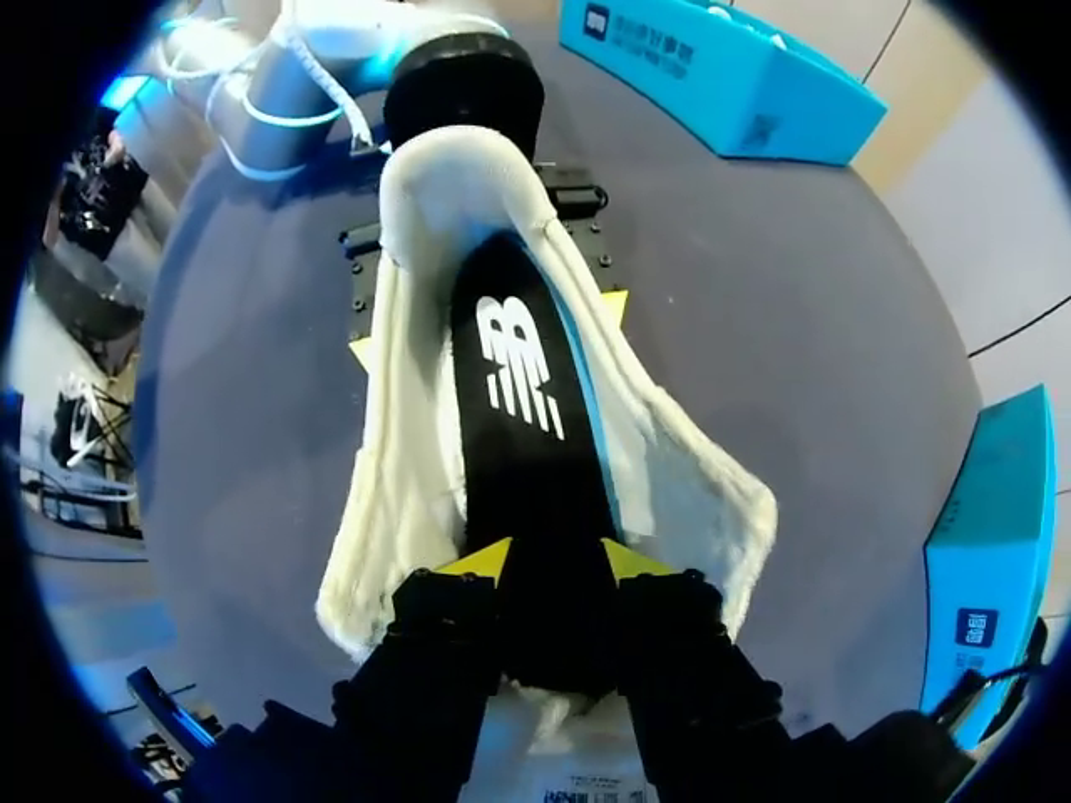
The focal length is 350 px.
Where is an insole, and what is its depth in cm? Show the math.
Pixel: (532, 472)
Endpoints: (465, 470), (597, 461)
Size in the image = √((597 - 465)² + (470 - 461)²) = 132 px
True size ≈ 4.8 cm
Depth = focal length × true size / size in the image = 350 × 4.8 / 132 = 12.7 cm
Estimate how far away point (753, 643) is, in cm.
14.9
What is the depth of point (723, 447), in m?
0.176
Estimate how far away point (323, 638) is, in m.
0.135
